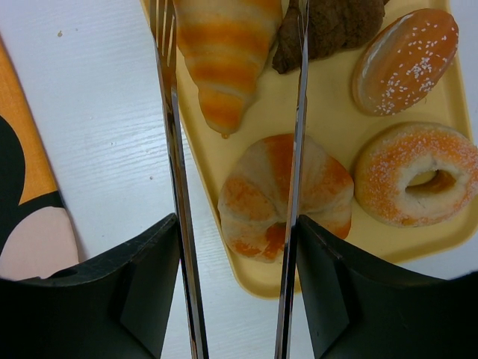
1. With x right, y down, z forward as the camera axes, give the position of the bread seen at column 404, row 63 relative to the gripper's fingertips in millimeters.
(111, -97, 43)
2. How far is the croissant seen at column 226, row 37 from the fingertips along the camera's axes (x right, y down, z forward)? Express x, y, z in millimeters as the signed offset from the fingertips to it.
(-6, -111, 39)
